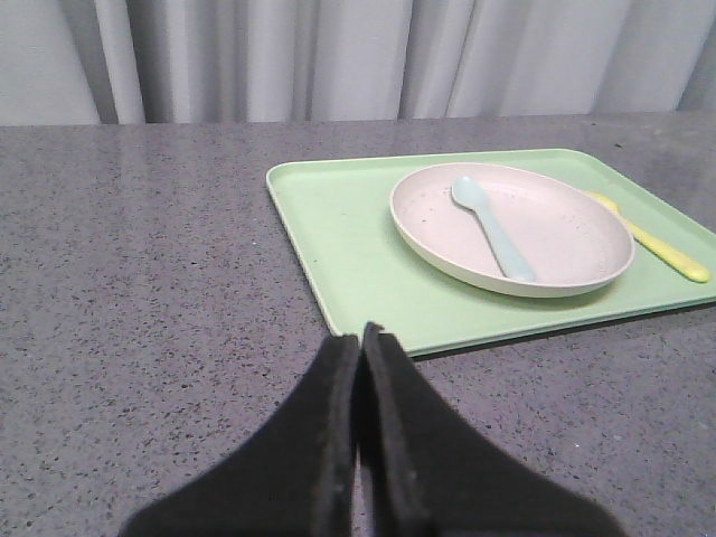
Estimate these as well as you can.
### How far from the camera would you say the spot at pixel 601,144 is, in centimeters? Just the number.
71

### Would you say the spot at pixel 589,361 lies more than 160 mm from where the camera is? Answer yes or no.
Yes

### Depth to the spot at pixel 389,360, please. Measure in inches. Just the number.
4

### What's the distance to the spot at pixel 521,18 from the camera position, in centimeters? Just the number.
71

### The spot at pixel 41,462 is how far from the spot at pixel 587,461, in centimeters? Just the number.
28

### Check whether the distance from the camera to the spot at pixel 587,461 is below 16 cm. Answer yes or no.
No

